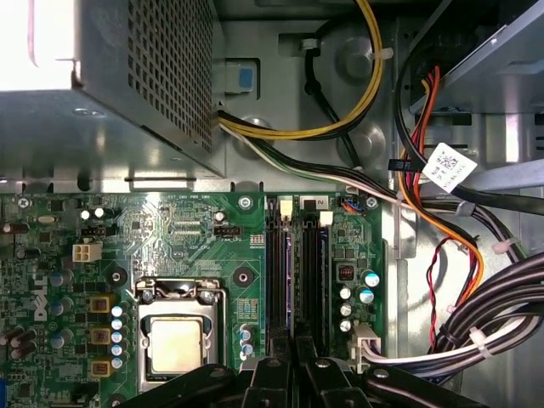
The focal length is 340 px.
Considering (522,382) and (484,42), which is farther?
(522,382)

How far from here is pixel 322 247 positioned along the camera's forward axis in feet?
0.605

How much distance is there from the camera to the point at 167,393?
90 millimetres

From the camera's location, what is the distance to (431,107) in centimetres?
15.5

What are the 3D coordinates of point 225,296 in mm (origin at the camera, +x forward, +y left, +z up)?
(192, 25, -51)

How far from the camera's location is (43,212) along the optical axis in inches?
7.85

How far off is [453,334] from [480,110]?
131mm

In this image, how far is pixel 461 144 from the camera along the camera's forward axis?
0.652 ft

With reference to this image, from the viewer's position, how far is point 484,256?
0.684 feet

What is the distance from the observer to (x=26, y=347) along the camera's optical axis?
0.192 m

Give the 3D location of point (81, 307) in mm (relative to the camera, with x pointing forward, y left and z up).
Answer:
(197, 112, -59)

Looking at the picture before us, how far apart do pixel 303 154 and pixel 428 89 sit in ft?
0.243

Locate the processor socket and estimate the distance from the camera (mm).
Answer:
(178, 341), 190 mm

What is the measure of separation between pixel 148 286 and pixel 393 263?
0.145 metres

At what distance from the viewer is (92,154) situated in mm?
119

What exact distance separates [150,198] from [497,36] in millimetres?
180

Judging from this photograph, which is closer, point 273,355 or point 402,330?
point 273,355

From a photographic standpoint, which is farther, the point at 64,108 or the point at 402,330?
the point at 402,330
